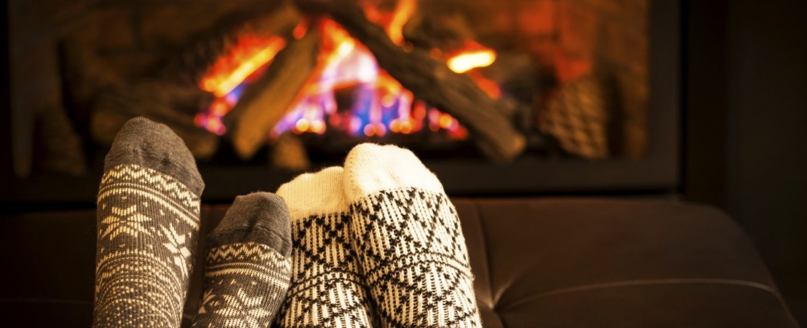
What's the camera's distance to the burning log at 271,95? Report lengths in feet. Return JSON.
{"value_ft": 6.5}

I'd like to know the distance between the burning log at 271,95 and the fire at 348,80. Report lengths in feet. Return JSON.
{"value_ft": 0.5}

If I'm looking through this camera, how far away is point 720,145? Report lengths in feet. Return JSON.
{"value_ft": 6.7}

Less than 10 feet between the lens and the fire at 348,80? Return JSON.
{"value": true}

Can you measure point 162,50 to point 663,224? Report lengths in feet. Return JSON.
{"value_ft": 3.2}

How far are point 720,145 and point 140,90 from each other? Report lengths in feet. Return JSON.
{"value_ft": 3.6}

What is the depth value of point 663,224? Report lengths in feet. Return JSON.
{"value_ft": 5.3}

